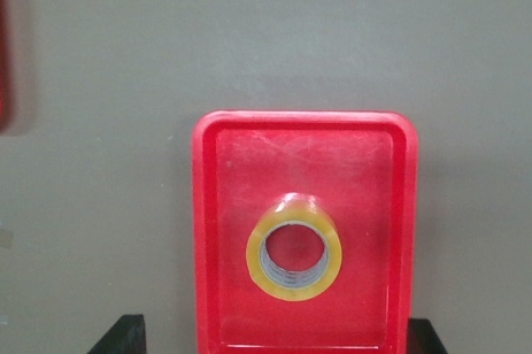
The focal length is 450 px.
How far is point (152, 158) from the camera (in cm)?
55.2
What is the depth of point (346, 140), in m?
0.547
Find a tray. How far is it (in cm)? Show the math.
Location: (318, 154)
Opposite edges: (195, 243), (414, 245)
Size in pixels = √((414 − 195)² + (245 − 243)²) = 219 px
True size ≈ 26.4 cm
Depth = focal length × true size / size in pixels = 450 × 26.4 / 219 = 54.2 cm
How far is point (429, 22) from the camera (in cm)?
52.9
